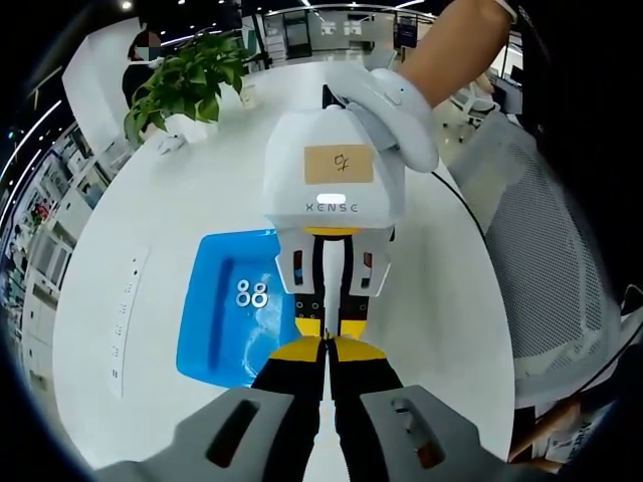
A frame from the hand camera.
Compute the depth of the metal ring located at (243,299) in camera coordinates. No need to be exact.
Maybe 238 mm.
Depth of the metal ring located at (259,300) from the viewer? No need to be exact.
The metal ring located at (259,300) sits about 237 mm away.
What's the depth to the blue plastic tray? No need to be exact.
Roughly 208 mm.
